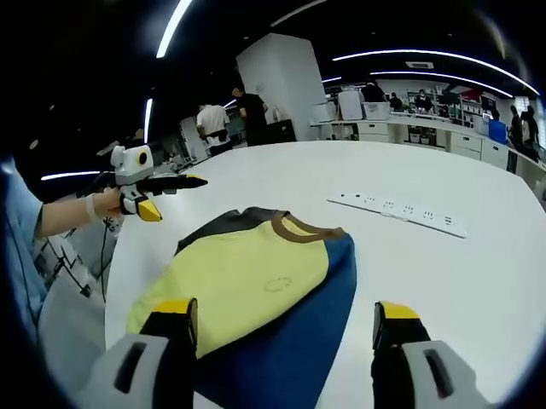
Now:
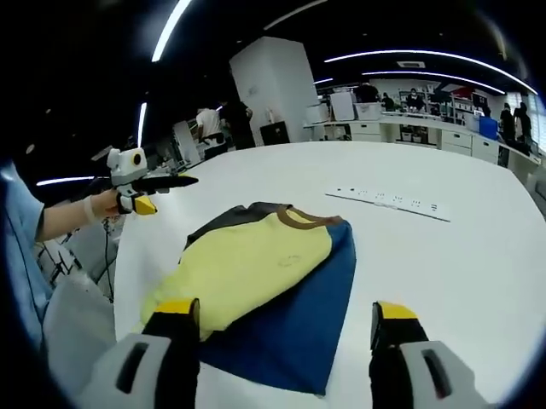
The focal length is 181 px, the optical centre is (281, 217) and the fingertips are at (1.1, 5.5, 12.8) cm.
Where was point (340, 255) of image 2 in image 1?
[339, 278]
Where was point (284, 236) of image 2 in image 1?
[278, 249]
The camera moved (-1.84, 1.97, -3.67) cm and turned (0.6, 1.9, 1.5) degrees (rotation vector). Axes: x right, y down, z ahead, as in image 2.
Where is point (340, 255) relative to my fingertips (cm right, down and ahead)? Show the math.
In image 1: (339, 278)
Lens distortion: too large to triangulate
Estimated depth: about 23.1 cm
Right of the camera: about 7.9 cm
Down from the camera: about 5.1 cm
Offset = (right, down, depth) - fingertips = (7.9, 5.1, 23.1) - (1.1, 5.5, 12.8) = (6.8, -0.4, 10.3) cm
Between the fingers? no
